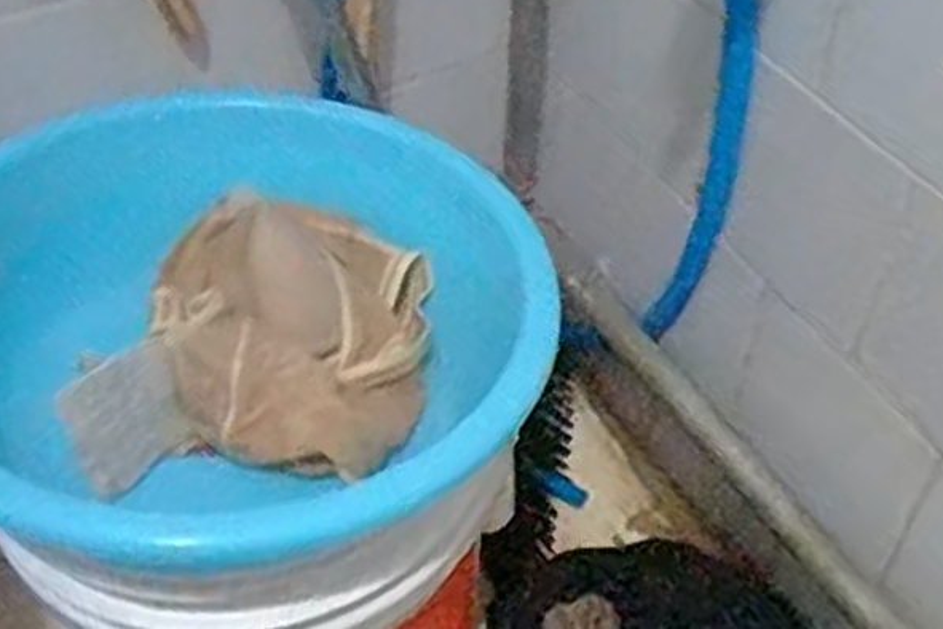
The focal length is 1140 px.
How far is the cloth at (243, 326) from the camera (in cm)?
64.4
